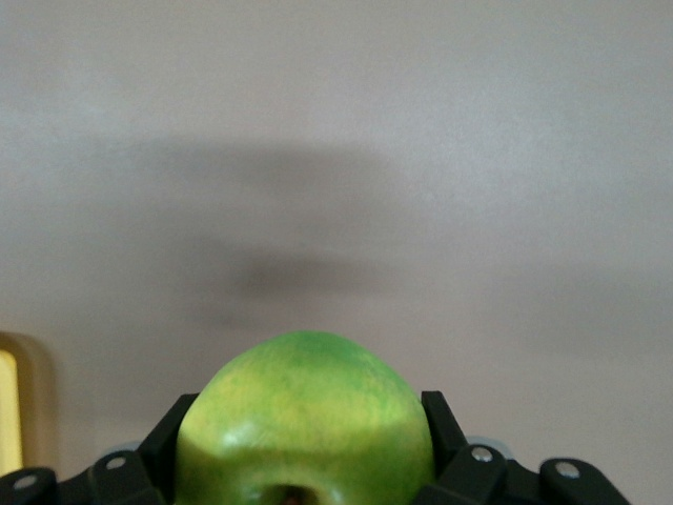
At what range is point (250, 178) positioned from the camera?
0.34 m

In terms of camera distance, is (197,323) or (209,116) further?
(197,323)

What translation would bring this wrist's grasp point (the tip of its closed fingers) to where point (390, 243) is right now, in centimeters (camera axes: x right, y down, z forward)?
(5.5, -6.9, 18.2)

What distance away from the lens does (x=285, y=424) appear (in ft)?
0.35

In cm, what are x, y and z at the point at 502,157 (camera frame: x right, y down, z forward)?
(13.0, -7.7, 32.3)

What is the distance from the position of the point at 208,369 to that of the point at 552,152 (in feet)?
1.17

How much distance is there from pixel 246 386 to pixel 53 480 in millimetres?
51

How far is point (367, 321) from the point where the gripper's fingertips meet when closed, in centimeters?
20.3

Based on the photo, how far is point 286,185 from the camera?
0.34 m

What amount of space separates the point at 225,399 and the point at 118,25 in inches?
13.44

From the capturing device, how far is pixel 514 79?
31.0cm

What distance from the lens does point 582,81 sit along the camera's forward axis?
0.31 m

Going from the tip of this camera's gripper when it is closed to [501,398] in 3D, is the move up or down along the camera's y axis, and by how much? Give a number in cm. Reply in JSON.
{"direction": "down", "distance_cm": 7.1}

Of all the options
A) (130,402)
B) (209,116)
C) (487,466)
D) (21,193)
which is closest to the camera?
(487,466)

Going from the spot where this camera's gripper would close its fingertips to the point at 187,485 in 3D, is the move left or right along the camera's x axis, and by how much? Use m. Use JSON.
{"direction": "left", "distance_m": 0.031}

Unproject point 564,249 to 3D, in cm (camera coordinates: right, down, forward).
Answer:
(18.7, -0.4, 33.5)

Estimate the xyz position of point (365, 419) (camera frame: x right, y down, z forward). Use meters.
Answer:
(0.007, 0.045, 0.111)

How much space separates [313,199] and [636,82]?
0.859ft

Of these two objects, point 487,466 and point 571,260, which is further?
point 571,260

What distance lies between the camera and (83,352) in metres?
0.40

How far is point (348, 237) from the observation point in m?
0.35

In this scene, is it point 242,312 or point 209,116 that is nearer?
point 209,116

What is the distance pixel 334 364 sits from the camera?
0.396 ft

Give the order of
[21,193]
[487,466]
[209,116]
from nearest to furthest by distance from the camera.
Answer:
1. [487,466]
2. [209,116]
3. [21,193]

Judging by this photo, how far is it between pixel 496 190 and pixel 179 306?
297 mm

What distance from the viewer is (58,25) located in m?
0.33

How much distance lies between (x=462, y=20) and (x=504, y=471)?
31.2 centimetres
